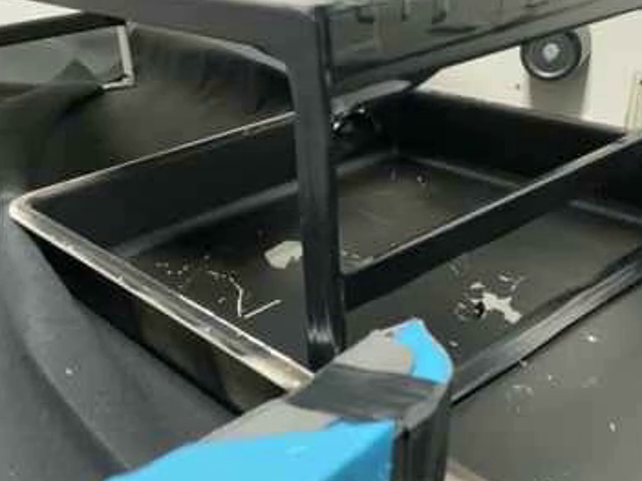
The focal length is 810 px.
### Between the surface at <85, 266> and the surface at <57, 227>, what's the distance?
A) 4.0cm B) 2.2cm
A)

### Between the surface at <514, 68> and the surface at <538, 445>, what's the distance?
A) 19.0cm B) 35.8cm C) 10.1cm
B)

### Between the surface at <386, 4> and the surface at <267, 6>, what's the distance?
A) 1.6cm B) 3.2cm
B)

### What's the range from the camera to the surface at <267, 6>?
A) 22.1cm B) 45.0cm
A)

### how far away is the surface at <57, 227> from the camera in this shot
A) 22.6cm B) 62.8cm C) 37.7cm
C)

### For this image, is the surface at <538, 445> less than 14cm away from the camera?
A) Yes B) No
B)

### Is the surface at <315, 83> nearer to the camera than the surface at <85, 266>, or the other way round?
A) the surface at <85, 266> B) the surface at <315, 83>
B)

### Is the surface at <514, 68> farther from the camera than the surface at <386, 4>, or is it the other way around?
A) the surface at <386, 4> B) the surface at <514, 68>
B)

